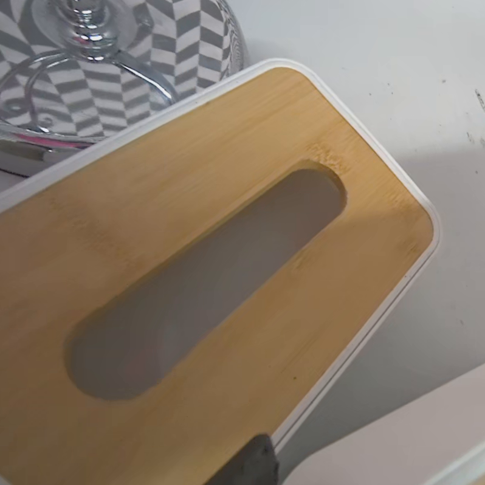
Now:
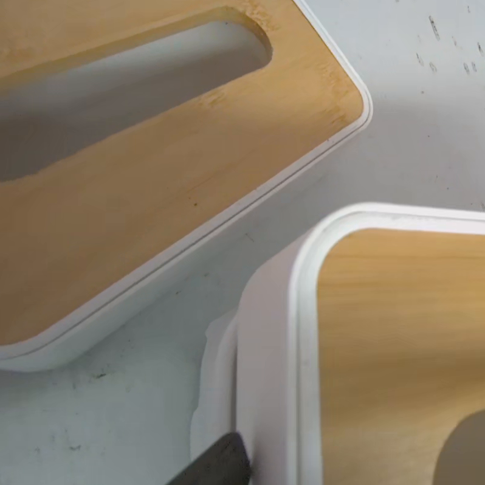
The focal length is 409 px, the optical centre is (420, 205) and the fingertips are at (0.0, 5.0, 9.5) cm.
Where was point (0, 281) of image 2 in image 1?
out of view
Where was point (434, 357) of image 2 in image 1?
out of view
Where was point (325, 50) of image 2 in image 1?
[393, 179]
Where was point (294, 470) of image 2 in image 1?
out of view
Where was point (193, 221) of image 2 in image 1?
[296, 397]
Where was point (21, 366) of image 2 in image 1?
out of view
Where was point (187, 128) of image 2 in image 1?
[280, 299]
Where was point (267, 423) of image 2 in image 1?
out of view
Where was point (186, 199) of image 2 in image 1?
[286, 374]
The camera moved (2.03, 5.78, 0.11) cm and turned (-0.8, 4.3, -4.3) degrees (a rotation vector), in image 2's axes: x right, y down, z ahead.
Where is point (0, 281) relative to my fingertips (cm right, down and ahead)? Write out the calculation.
Same point in image 1: out of view, so can't triangulate
Depth by eye: about 12.0 cm
Right of the camera: about -12.4 cm
Down from the camera: about 2.1 cm
Offset = (right, down, depth) - fingertips = (-12.4, 2.1, 12.0) - (0.0, 5.0, 9.5) = (-12.4, -2.9, 2.5) cm
Between the fingers? no
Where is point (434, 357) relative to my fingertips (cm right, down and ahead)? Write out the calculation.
Same point in image 1: out of view, so can't triangulate
Depth by eye: about 10.1 cm
Right of the camera: about 0.3 cm
Down from the camera: about 3.5 cm
Offset = (right, down, depth) - fingertips = (0.3, 3.5, 10.1) - (0.0, 5.0, 9.5) = (0.3, -1.5, 0.6) cm
Between the fingers? maybe
